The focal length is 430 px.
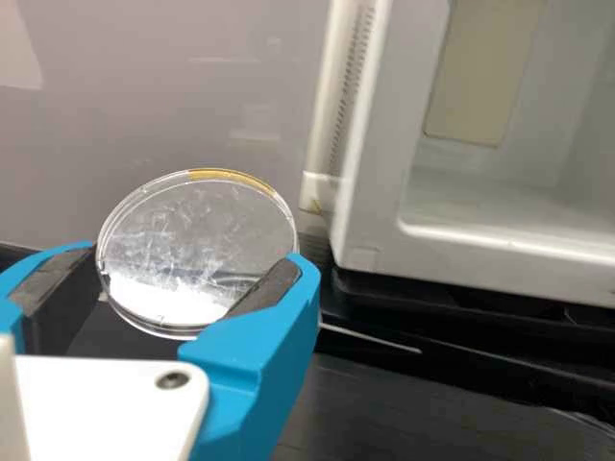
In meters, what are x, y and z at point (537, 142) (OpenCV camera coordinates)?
(0.258, -0.098, 0.488)

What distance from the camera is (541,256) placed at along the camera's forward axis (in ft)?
0.928

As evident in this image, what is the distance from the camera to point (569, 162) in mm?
485

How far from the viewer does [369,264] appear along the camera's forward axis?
281 mm

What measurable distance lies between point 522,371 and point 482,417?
75 millimetres

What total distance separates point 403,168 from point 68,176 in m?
0.318

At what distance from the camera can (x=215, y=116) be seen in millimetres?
370

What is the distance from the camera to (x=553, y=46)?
458 mm

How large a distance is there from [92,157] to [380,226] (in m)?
0.281

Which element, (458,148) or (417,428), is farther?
(458,148)

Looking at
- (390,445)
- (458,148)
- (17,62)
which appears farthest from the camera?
(458,148)

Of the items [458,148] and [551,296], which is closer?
[551,296]

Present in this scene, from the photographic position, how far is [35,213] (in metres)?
0.424

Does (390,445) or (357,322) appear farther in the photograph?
(357,322)

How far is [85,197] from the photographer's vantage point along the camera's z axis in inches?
16.19

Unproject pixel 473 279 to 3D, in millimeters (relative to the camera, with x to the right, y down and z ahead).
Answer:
(109, 32, 285)

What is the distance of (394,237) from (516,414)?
0.387ft

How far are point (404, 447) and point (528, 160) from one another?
397mm

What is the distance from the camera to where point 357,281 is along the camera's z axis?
0.293 m

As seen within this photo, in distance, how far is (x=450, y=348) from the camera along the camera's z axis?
0.295m

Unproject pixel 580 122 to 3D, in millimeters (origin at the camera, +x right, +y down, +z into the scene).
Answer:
(298, -117, 474)

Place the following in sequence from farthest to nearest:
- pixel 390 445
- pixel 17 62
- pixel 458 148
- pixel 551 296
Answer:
pixel 458 148, pixel 17 62, pixel 551 296, pixel 390 445

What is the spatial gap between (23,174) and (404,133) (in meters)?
0.364
